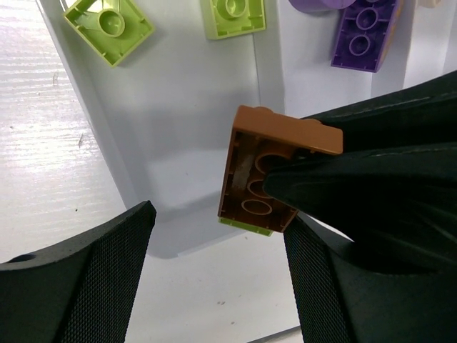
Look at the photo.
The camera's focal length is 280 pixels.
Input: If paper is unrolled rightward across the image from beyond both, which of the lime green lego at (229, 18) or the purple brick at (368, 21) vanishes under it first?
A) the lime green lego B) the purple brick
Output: A
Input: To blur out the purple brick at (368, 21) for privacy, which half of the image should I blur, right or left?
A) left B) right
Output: B
